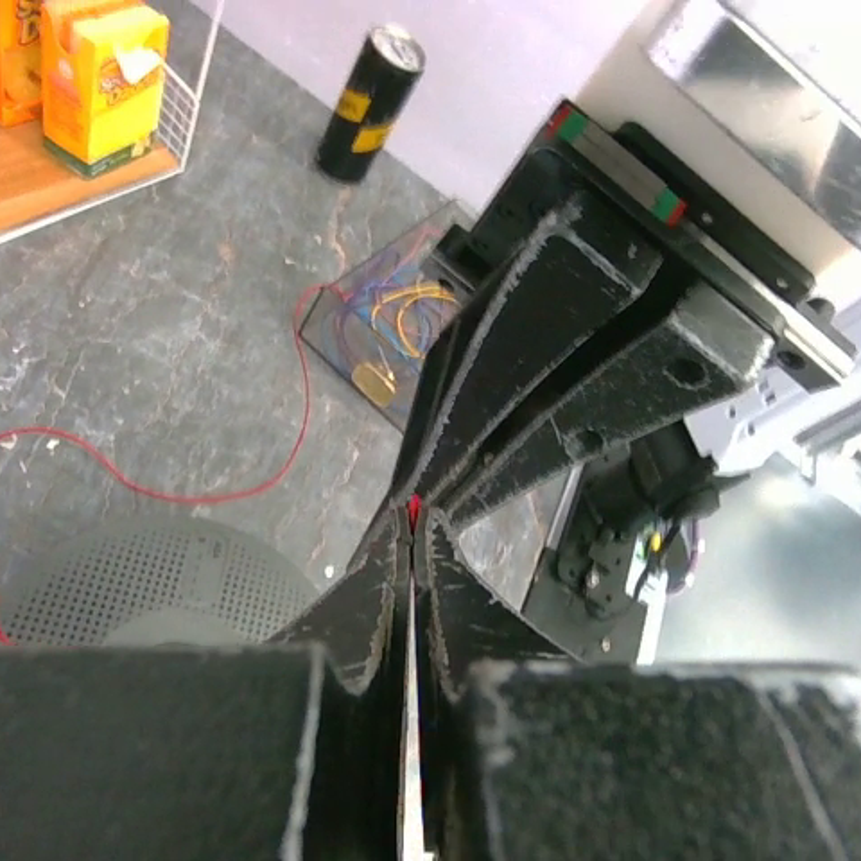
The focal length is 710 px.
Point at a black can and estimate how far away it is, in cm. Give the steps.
Location: (388, 67)
Edge pixels: (342, 91), (396, 115)
Span in pixels = sqrt((396 - 342)**2 + (115 - 91)**2) = 59 px
True span ~ 5.3 cm
Distance from the camera = focal length * true span / span in pixels = 710 * 5.3 / 59 = 63.8 cm
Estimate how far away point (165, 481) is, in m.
0.481
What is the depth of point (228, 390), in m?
0.539
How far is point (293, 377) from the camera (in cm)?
57.3
